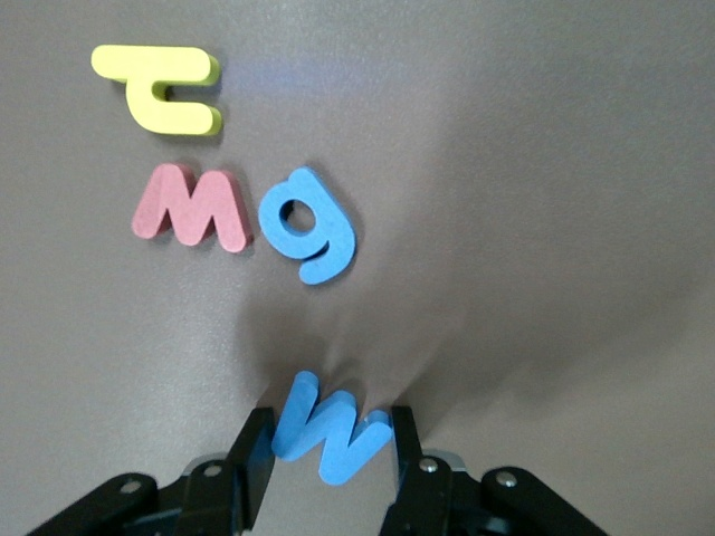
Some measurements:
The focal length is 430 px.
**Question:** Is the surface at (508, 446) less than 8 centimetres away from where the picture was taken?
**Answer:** No.

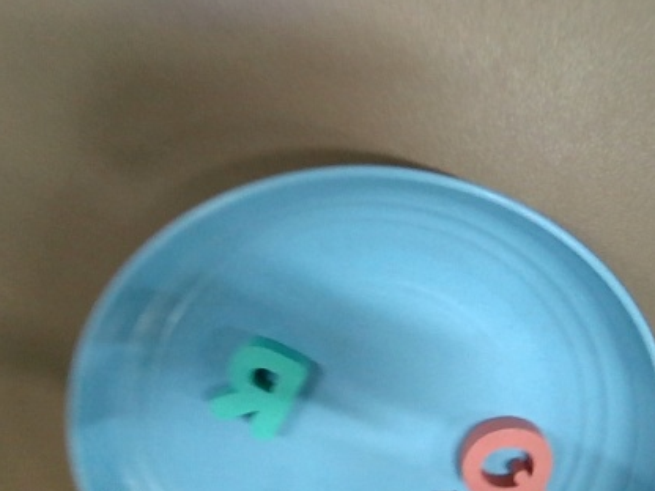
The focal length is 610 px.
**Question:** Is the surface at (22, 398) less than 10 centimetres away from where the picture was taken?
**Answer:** No.

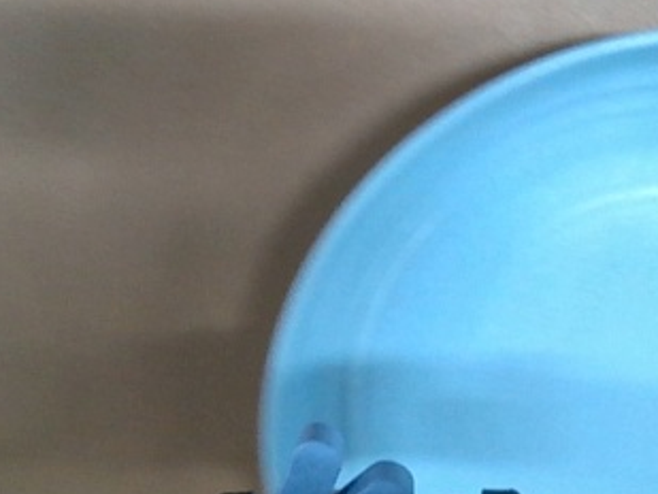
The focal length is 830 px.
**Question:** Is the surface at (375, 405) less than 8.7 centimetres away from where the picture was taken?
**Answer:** No.

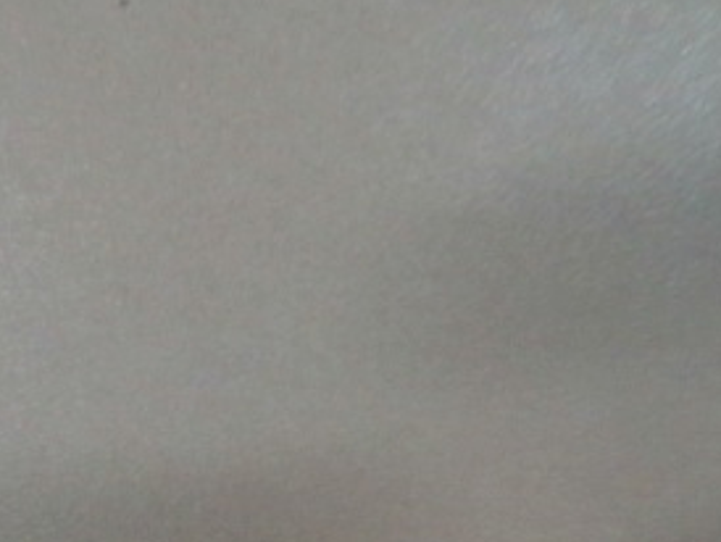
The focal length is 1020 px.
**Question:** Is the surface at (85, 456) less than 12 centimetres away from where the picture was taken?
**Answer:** No.

